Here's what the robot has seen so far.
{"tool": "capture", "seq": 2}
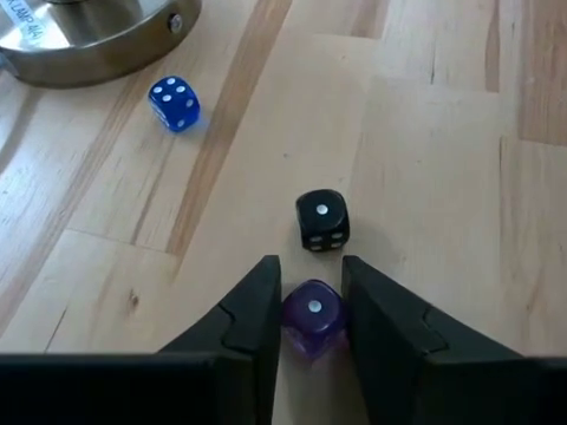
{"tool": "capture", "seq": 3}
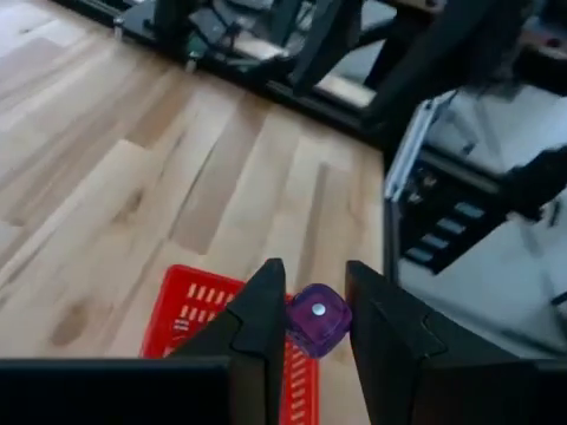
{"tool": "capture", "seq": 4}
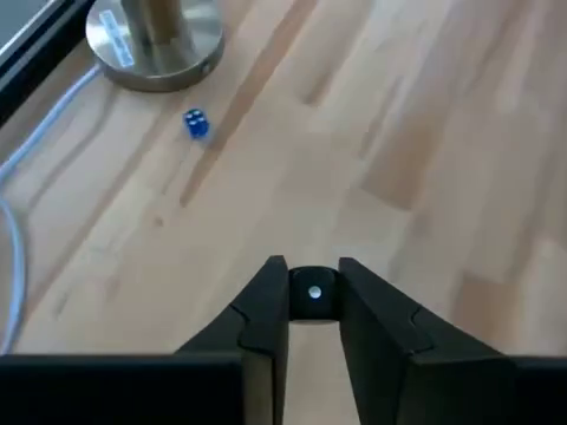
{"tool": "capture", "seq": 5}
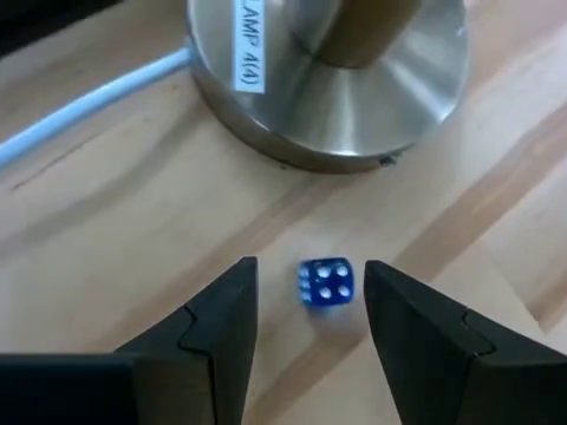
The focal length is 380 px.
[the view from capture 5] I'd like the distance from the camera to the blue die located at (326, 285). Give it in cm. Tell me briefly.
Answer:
Around 11.3 centimetres.
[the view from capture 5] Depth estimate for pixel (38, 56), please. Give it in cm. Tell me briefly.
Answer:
11.4 centimetres or so.
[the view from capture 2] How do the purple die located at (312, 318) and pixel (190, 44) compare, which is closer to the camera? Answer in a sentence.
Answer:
I'd say the purple die located at (312, 318).
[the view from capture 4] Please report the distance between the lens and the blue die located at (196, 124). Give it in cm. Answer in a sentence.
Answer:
I'd say 25.2 centimetres.
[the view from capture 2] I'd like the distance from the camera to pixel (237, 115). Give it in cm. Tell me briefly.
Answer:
Roughly 15.0 centimetres.
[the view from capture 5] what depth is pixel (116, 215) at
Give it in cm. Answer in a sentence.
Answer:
I'd say 11.4 centimetres.
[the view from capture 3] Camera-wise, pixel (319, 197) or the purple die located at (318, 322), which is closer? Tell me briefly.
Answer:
Going with the purple die located at (318, 322).
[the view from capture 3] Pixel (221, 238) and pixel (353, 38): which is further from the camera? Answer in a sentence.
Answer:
It's pixel (221, 238).
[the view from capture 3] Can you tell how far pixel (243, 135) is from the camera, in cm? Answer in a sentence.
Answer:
I'd estimate 49.3 centimetres.
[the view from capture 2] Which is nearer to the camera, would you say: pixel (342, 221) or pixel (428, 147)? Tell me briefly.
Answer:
Looks like pixel (342, 221).
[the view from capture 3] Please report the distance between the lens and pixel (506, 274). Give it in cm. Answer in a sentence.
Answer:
It's 205.6 centimetres away.
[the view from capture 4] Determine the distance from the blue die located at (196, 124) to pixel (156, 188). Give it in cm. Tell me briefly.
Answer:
Estimated: 5.0 centimetres.
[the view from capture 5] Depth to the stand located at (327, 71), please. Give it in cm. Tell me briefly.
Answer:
11.8 centimetres.
